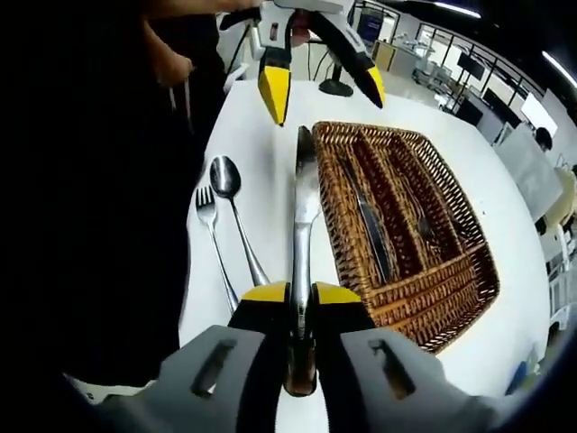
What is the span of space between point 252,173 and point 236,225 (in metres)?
0.088

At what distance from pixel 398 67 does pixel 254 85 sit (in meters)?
5.175

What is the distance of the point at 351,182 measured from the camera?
0.916 feet

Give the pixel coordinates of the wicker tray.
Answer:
(469,271)

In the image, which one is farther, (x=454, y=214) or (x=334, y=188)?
(x=454, y=214)

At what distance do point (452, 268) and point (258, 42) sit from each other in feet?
1.188

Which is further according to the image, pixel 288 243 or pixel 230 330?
pixel 288 243

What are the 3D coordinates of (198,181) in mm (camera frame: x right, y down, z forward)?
(-151, -29, 261)

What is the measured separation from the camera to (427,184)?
25.0 centimetres

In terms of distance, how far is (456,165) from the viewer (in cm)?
37.0

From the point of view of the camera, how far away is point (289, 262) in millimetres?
208

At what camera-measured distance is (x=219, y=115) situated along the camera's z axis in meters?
0.366

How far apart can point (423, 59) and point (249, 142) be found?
5899mm

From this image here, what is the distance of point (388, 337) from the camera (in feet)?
0.174

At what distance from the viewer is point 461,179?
340 mm

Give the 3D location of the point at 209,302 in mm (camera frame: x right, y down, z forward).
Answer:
(-97, 111, 170)

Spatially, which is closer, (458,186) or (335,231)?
(335,231)

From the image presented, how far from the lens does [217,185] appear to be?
0.245 meters
